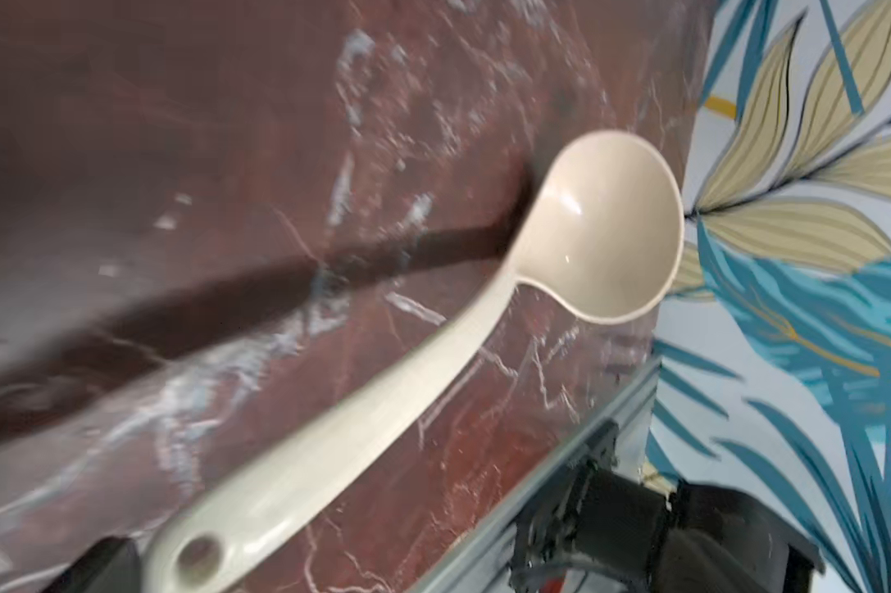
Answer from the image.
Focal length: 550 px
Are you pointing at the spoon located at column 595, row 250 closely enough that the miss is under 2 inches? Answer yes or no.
no

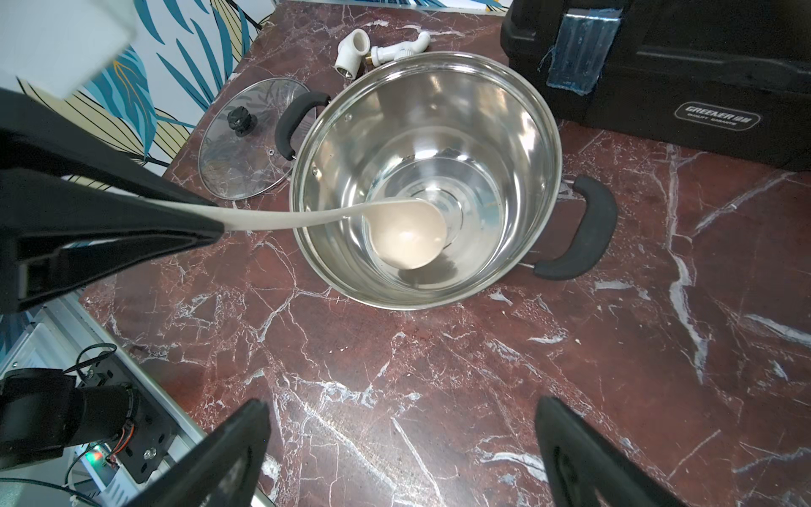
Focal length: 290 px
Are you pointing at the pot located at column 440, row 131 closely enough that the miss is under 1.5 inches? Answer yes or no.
no

